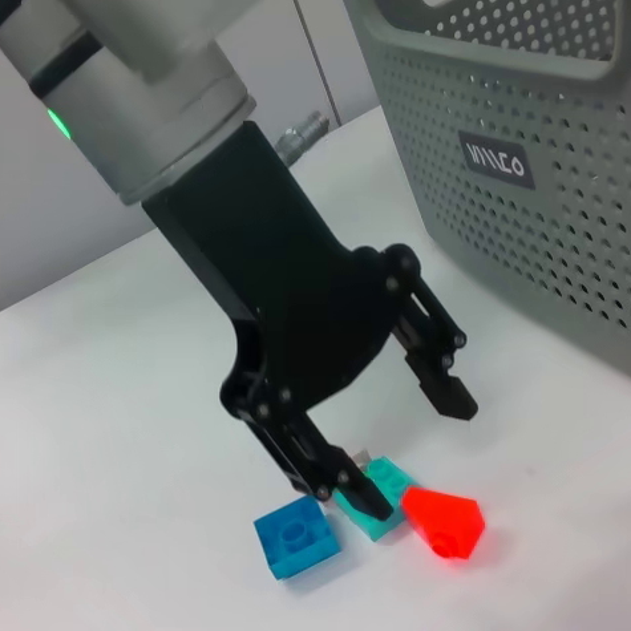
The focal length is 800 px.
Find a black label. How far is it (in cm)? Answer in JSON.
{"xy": [501, 160], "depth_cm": 36.8}
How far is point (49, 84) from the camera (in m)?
0.237
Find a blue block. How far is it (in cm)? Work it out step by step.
Position in the image: (298, 538)
Opposite edges: (264, 552), (327, 522)
Size in pixels = sqrt((327 - 264)^2 + (552 - 522)^2) = 70 px
Physical size: about 3.1 cm
Depth = focal length * physical size / size in pixels = 800 * 3.1 / 70 = 35.4 cm
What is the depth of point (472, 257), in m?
0.467
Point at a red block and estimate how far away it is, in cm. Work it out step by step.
Position in the image: (448, 521)
Opposite edges: (407, 517), (481, 533)
Size in pixels = sqrt((481 - 407)^2 + (533 - 517)^2) = 76 px
Physical size: about 3.1 cm
Depth = focal length * physical size / size in pixels = 800 * 3.1 / 76 = 32.6 cm
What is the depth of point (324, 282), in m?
0.268
